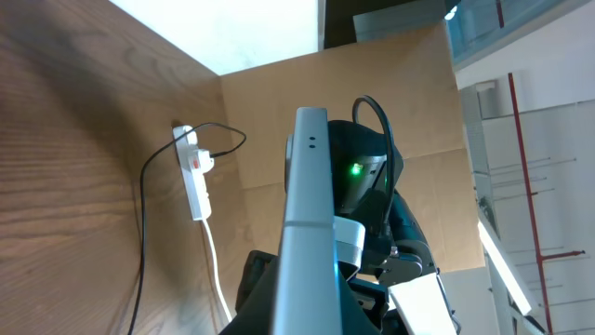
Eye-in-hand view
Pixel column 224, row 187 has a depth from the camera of 35.7 in.
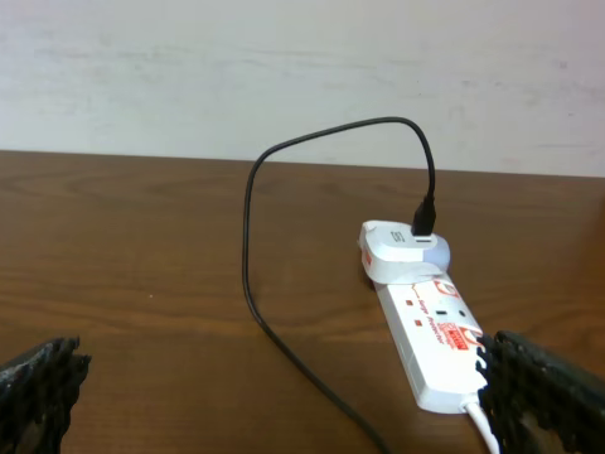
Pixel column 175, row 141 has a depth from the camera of 23.3 in.
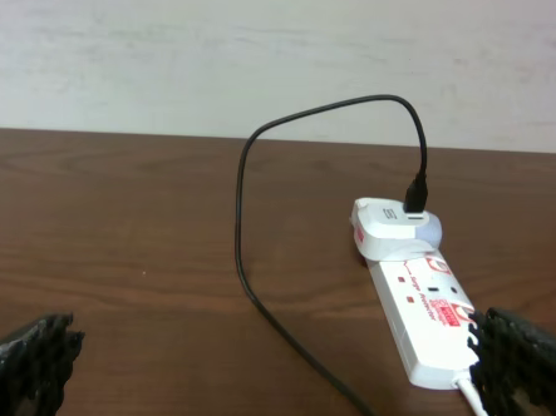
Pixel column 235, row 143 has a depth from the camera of 23.5 in.
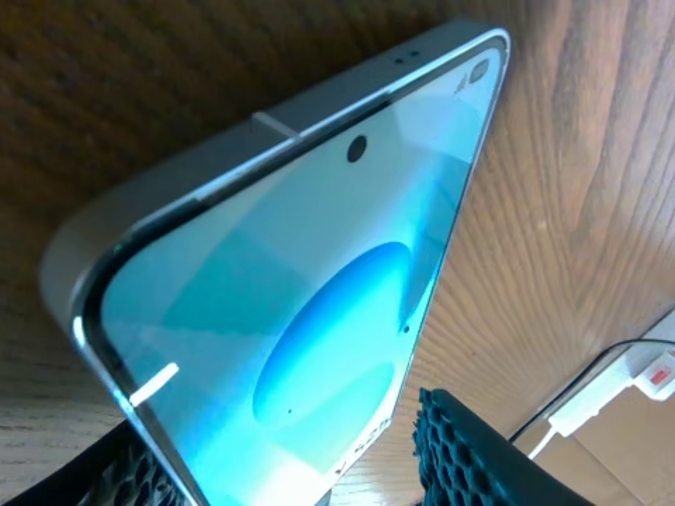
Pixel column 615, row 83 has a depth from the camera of 4.5 in.
